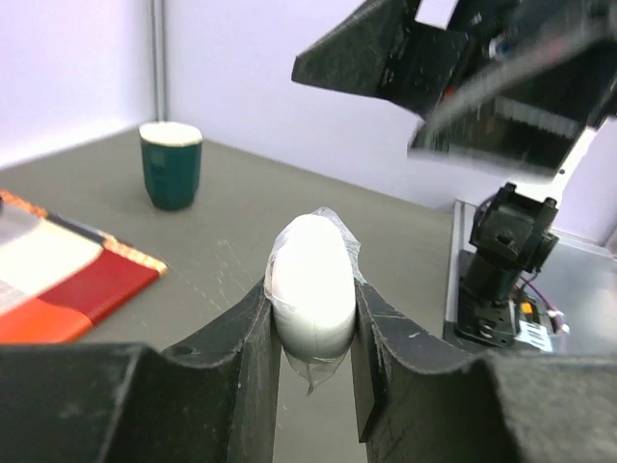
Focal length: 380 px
1. Give the 3D distance separating the spot at pixel <192, 285> and the spot at pixel <104, 227>. Use inches. Round it.
approx. 7 inches
2. depth check: the spot at pixel <345, 83> vs the spot at pixel <166, 320>, which is farther
the spot at pixel <166, 320>
3. how far away is the spot at pixel <347, 78> from the camera in this shot
Use inches. Round it.
approx. 9 inches
